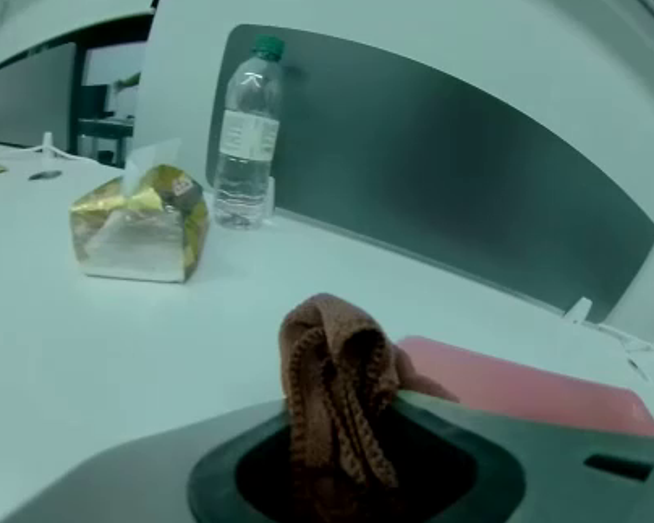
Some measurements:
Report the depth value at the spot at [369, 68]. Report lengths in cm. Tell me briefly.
I'd estimate 25.2 cm.
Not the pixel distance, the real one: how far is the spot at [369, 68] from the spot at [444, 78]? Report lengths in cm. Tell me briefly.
Roughly 9.0 cm in a straight line.
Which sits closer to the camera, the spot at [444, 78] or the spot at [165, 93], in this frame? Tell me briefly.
The spot at [444, 78] sits closer.
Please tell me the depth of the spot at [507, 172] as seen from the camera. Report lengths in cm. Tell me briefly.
About 26.9 cm from the camera.
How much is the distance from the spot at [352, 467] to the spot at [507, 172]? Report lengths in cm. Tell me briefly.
Approximately 36.2 cm.
